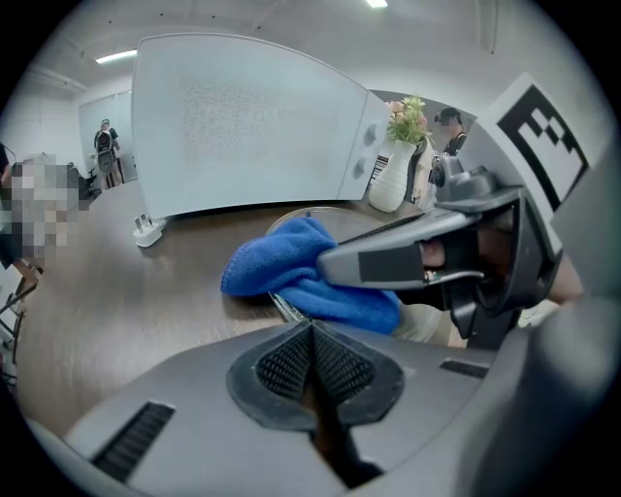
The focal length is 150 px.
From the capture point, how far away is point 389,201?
38.0 centimetres

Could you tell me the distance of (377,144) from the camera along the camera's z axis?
281 mm

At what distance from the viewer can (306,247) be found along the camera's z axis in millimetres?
109

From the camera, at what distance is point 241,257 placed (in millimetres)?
101

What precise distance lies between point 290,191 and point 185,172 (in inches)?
6.67

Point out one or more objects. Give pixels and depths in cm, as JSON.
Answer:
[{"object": "cloth", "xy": [281, 267], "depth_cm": 10.5}]

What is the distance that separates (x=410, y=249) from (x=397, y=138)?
415 mm

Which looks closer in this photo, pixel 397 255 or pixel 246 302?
pixel 397 255

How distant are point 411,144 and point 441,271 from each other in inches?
16.26

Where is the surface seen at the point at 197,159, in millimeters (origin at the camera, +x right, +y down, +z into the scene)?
(-145, -114, 144)

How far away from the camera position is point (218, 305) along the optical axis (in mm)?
115

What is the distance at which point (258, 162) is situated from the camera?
19.4 centimetres

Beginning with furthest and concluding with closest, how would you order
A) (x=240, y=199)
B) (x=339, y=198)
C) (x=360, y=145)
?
(x=339, y=198) > (x=360, y=145) > (x=240, y=199)

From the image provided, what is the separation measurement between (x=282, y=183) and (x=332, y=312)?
0.721ft

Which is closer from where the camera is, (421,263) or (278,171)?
(421,263)

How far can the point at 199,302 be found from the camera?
11.1cm

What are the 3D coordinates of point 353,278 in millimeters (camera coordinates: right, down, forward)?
(27, 19, 88)

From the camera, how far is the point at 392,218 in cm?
38.1
